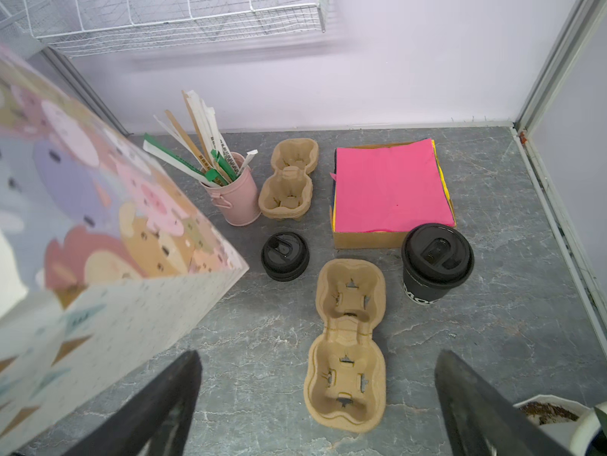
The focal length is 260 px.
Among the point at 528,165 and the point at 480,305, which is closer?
the point at 480,305

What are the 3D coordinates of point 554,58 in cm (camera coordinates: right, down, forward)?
(49.8, -31.2, 47.3)

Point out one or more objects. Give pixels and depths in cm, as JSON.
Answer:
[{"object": "brown pulp cup carrier", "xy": [346, 348], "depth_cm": 37.0}, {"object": "loose black lid", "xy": [284, 254], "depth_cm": 47.3}, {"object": "black lidded cup", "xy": [435, 260], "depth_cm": 32.4}, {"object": "pink paper sheet", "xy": [391, 189], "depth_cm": 48.7}]

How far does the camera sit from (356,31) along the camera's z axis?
1.711 feet

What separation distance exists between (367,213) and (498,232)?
0.242 meters

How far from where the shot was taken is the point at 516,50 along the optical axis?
0.490 meters

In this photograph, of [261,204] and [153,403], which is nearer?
[153,403]

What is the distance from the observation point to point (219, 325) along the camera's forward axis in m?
0.457

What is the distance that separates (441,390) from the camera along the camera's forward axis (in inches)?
3.48

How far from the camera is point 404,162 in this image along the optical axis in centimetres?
51.3

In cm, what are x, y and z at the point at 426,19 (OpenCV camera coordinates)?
(24.1, -38.1, 48.0)

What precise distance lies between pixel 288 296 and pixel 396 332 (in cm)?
18.8

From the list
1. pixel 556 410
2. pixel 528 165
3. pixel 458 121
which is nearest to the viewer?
pixel 556 410

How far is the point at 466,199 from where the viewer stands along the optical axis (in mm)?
503

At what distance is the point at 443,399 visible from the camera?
0.285 ft

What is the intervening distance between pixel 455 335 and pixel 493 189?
0.304 metres

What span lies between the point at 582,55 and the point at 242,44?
26.35 inches

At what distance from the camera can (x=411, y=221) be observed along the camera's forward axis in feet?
1.439
